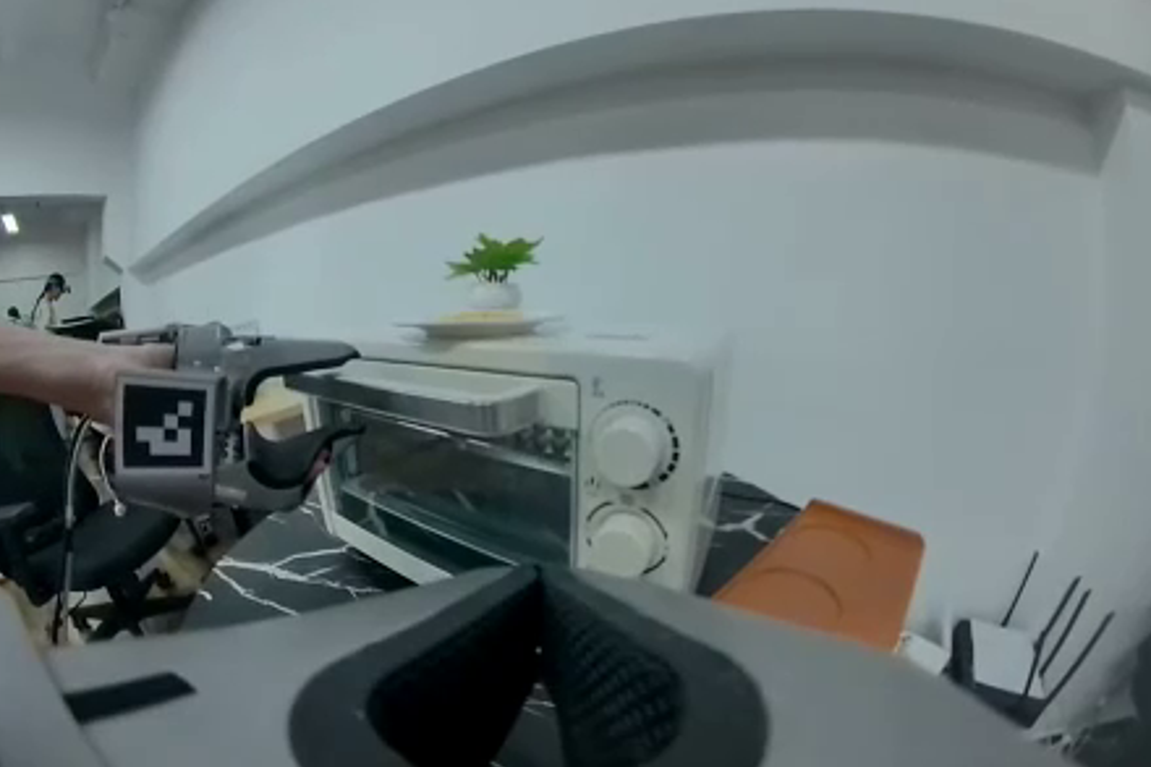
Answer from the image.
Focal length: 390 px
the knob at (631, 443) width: 4.5 cm
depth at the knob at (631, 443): 20.9 cm
